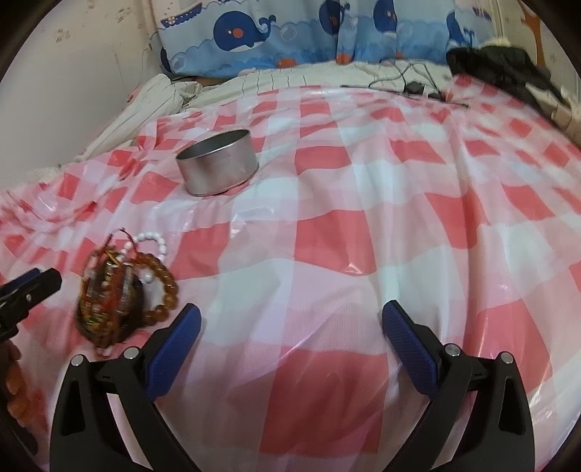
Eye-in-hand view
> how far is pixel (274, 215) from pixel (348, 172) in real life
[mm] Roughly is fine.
about 78 mm
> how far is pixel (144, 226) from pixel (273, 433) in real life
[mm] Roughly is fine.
about 228 mm
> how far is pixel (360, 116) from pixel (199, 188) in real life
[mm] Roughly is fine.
about 245 mm
